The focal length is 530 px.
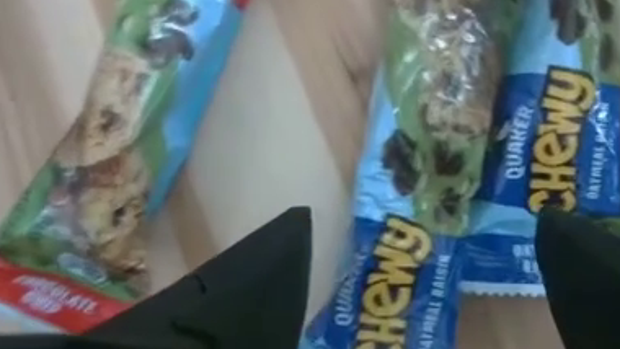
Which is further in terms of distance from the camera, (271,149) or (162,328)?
(271,149)

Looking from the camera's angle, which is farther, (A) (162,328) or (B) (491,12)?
(B) (491,12)

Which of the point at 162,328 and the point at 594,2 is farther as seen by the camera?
the point at 594,2

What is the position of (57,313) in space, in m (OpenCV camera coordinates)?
(-0.054, 0.030, 0.123)

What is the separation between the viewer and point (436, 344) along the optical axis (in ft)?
0.366

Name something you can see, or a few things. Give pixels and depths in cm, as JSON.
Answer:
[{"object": "red-and-green bar", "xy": [131, 119], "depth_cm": 12.1}, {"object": "blue bar", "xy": [433, 134], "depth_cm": 11.4}]

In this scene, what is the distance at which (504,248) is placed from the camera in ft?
0.390

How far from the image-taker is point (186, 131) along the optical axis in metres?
0.131

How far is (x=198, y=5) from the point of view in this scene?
0.124 m

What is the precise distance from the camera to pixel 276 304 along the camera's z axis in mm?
84

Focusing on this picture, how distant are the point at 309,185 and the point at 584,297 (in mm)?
73

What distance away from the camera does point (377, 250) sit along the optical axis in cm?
11.5

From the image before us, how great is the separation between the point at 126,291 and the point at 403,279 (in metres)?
0.063

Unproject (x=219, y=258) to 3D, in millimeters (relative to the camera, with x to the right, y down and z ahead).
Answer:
(-13, 13, 84)

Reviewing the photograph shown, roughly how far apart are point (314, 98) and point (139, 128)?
1.70 inches

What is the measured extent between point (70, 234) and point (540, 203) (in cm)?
10.5

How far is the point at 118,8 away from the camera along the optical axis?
12.6 cm

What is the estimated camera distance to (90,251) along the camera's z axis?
126mm
